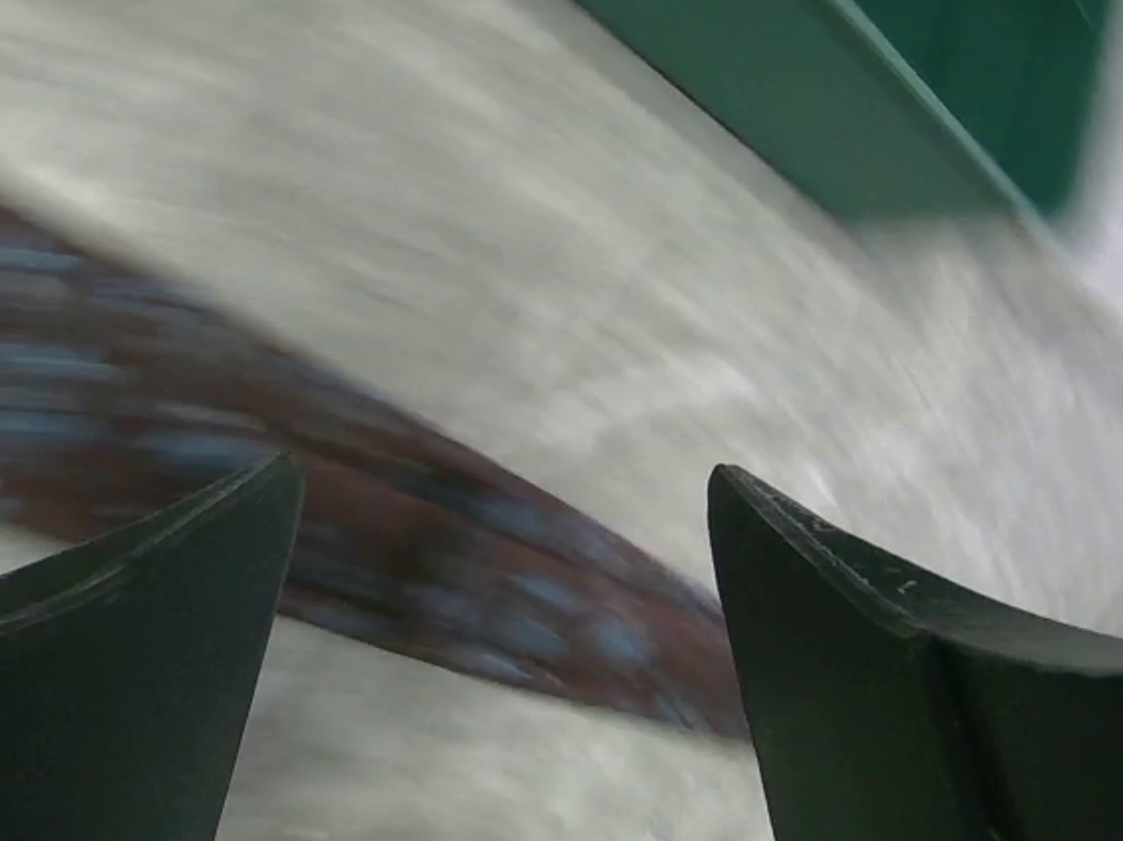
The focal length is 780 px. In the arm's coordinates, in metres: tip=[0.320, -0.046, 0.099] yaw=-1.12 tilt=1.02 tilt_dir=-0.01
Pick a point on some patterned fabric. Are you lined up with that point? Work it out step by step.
Patterned fabric: at (72, 394)
Where the gripper would land if it went straight down: (331, 441)
Gap right in the picture ≈ -0.064 m
Gap up in the picture ≈ 0.013 m
Picture right, in the arm's axes = (cos(yaw), sin(yaw)) = (cos(-1.12), sin(-1.12)) = (0.436, -0.900)
Picture up, in the arm's axes = (-sin(yaw), cos(yaw)) = (0.900, 0.436)
Move = gap right × picture right + gap up × picture up = -0.064 × (0.436, -0.900) + 0.013 × (0.900, 0.436) = (-0.016, 0.063) m
New position = tip + move = (0.320, -0.046) + (-0.016, 0.063) = (0.304, 0.017) m
Distance to move = √((-0.016)² + 0.063²) = 0.065 m
Lined up (within 0.02 m)? 0.065 ≥ 0.02, so no
